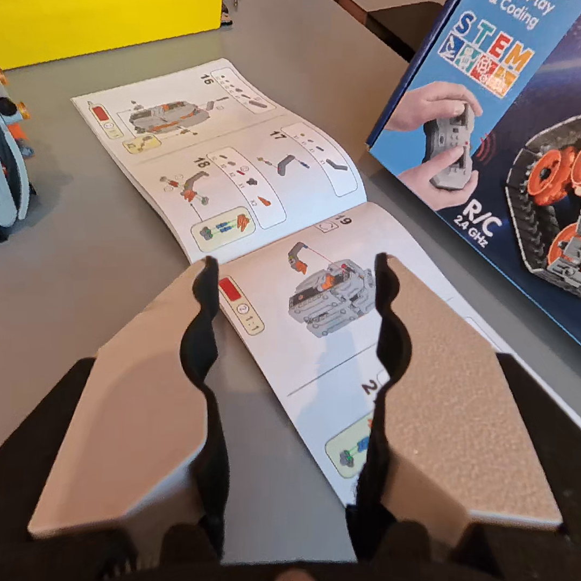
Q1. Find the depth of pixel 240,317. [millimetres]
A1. Around 219 mm.

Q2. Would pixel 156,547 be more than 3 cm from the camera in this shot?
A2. Yes.

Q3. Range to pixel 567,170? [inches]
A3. Somewhere near 8.1 in.

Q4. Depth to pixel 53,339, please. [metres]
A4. Close to 0.213 m.

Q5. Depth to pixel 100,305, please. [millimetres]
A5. Maybe 226 mm.

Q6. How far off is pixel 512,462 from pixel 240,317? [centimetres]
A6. Somewhere around 16.4 cm.

